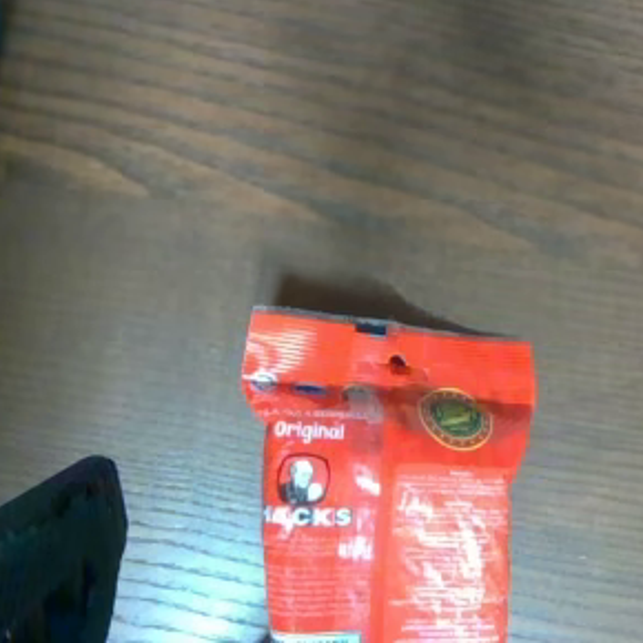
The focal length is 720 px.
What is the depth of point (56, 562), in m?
0.083
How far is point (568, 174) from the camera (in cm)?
30.9
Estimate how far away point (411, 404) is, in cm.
25.8
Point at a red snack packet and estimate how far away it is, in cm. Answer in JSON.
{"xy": [393, 406], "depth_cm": 25.6}
